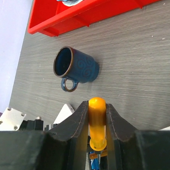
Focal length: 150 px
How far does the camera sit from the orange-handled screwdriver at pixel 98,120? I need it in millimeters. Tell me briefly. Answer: About 132 mm.
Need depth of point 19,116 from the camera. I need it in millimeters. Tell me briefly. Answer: Maybe 146 mm.
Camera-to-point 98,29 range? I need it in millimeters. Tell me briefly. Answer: Roughly 364 mm from the viewpoint.
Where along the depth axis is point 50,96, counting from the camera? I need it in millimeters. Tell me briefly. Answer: The depth is 473 mm.
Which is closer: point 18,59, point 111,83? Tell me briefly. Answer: Point 111,83 is closest.
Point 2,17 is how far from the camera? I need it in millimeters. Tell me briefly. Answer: 749 mm.
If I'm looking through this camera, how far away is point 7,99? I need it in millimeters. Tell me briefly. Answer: About 783 mm from the camera.
